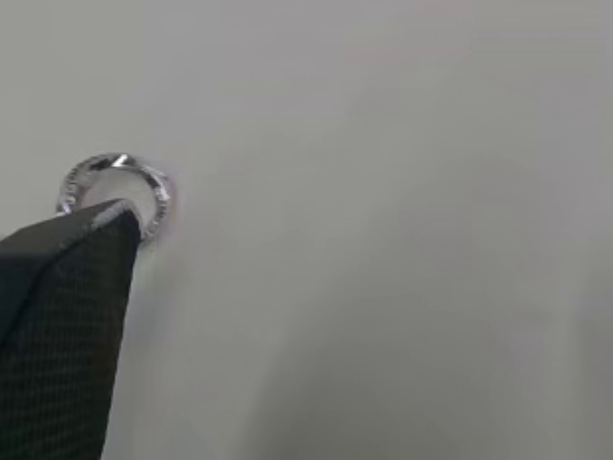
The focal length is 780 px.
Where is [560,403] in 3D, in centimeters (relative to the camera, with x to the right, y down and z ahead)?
(3.8, 2.6, 11.8)

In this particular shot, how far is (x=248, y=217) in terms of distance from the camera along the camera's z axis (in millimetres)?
139

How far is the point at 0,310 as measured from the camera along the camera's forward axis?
0.067 meters

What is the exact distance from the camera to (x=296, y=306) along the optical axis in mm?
130

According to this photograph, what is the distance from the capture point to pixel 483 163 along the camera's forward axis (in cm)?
14.1

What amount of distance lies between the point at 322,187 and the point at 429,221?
20 millimetres

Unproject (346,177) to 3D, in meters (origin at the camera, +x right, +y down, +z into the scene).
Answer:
(0.007, -0.010, 0.142)

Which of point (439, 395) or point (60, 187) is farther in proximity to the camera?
point (60, 187)

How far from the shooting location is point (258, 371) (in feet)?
0.409

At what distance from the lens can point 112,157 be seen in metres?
0.147

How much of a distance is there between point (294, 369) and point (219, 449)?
16 millimetres

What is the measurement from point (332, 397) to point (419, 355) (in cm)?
1.5

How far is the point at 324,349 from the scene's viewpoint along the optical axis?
4.96 inches

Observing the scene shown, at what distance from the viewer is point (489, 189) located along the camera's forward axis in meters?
0.139

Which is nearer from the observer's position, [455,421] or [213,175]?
[455,421]

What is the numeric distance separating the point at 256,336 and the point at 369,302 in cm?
1.9

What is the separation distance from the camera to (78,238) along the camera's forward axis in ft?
0.272

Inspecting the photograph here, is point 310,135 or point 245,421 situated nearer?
point 245,421

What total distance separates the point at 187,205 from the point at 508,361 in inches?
2.43

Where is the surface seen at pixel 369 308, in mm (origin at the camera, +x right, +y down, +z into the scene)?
(10, 13, 129)

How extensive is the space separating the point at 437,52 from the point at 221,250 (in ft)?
0.200
